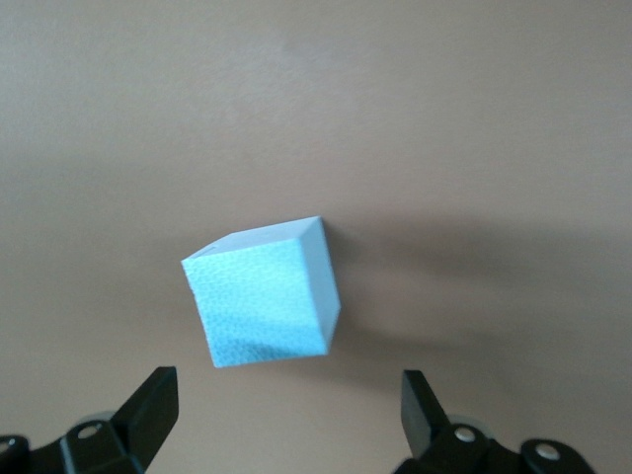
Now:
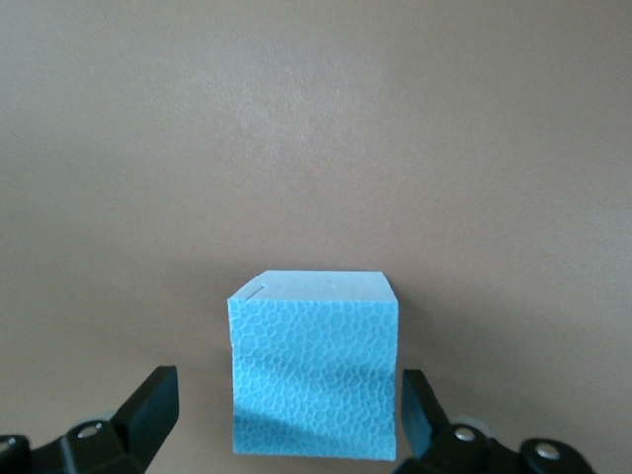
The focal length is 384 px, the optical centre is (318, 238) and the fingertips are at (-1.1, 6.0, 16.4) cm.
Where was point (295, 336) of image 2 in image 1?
[233, 277]
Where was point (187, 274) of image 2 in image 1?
[173, 250]
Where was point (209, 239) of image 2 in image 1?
[182, 219]
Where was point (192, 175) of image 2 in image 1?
[156, 171]
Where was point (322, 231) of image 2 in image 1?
[265, 193]
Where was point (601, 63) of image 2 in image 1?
out of view
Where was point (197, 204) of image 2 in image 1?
[165, 193]
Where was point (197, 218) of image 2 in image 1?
[168, 204]
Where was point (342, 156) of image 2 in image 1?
[265, 129]
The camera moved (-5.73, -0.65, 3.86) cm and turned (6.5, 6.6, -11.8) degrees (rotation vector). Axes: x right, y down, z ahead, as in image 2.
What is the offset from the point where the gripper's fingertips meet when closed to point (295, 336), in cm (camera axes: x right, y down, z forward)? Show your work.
Match in image 1: (233, 277)
Lens distortion: small
Without the rotation = (233, 277) rotated by (-6.5, -6.6, 11.8) degrees = (172, 300)
Shift in x = 172 - 295 = -123 px
Pixels from centre = 172 - 318 = -146 px
Depth = (focal length * move right - pixels from centre * move ahead) / shift = (384 * (-5.73) - (-146) * 3.86) / (-123) = (-2200.32 - (-563.56)) / (-123) = -1636.76 / (-123) = 13.3 cm
Right of the camera = (x - centre x) * depth / focal length = (295 - 318) * 13.3 / 384 = -0.8 cm
Down from the camera = (y - centre y) * depth / focal length = (336 - 238) * 13.3 / 384 = 3.4 cm
Offset = (right, down, depth) - fingertips = (-0.8, 3.4, 13.3) - (-1.1, 6.0, 16.4) = (0.3, -2.6, -3.1) cm
Would the fingertips close on that exact spot? no
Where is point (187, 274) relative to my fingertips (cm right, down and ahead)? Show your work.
Match in image 1: (173, 250)
Lens distortion: small
Without the rotation = (173, 250) rotated by (-6.5, -6.6, 11.8) degrees = (115, 259)
Shift in x = 115 - 187 = -72 px
Pixels from centre = 115 - 318 = -203 px
Depth = (focal length * move right - pixels from centre * move ahead) / shift = (384 * (-5.73) - (-203) * 3.86) / (-72) = (-2200.32 - (-783.58)) / (-72) = -1416.74 / (-72) = 19.7 cm
Right of the camera = (x - centre x) * depth / focal length = (187 - 318) * 19.7 / 384 = -6.7 cm
Down from the camera = (y - centre y) * depth / focal length = (274 - 238) * 19.7 / 384 = 1.8 cm
Offset = (right, down, depth) - fingertips = (-6.7, 1.8, 19.7) - (-1.1, 6.0, 16.4) = (-5.6, -4.2, 3.3) cm
Would the fingertips close on that exact spot? no
